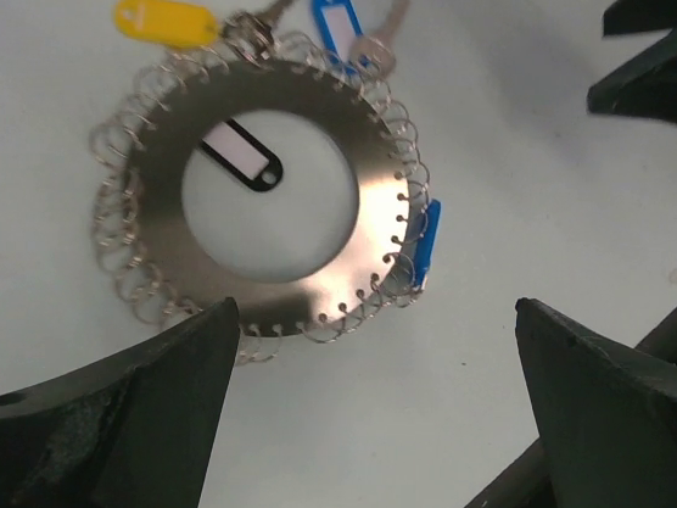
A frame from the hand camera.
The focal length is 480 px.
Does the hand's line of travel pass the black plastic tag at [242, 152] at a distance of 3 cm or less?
No.
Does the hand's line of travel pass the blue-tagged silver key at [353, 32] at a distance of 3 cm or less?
Yes.
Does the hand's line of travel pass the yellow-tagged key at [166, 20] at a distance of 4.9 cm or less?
No.
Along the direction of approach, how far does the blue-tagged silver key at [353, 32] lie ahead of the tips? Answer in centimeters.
17.6 cm.
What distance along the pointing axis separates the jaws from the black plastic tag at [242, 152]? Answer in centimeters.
11.1 cm.
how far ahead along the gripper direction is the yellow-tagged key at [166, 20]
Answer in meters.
0.156 m.
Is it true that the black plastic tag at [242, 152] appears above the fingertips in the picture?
Yes.
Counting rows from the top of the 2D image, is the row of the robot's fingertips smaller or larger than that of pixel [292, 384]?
Smaller.
